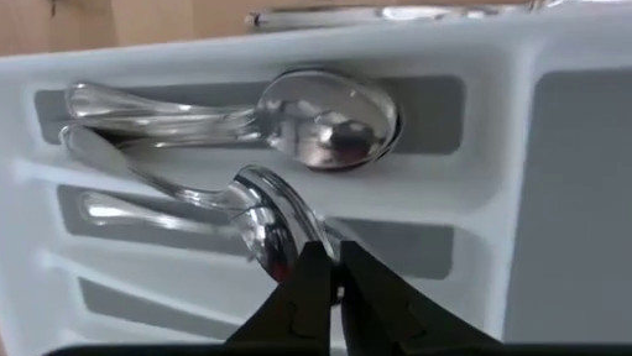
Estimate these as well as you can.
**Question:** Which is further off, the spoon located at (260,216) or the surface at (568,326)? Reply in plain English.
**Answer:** That would be the surface at (568,326).

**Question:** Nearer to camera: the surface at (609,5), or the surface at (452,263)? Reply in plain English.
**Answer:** The surface at (609,5), by the look of it.

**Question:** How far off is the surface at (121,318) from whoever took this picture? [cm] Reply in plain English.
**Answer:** Somewhere near 24.8 centimeters.

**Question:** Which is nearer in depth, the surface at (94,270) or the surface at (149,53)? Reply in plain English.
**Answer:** the surface at (149,53)

